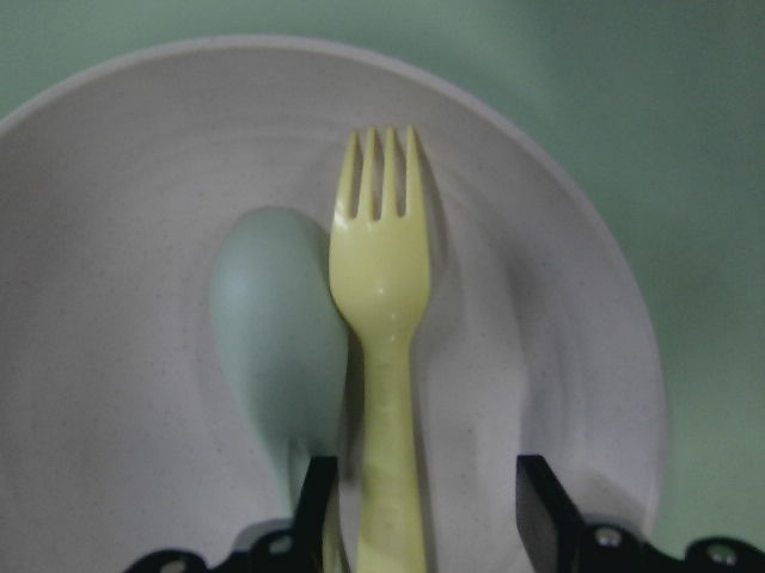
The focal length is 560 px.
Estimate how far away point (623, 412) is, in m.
0.150
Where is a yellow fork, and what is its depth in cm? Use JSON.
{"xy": [378, 253], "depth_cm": 13.8}
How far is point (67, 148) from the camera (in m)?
0.135
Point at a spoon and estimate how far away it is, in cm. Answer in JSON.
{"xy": [280, 331], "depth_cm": 14.5}
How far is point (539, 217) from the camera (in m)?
0.145
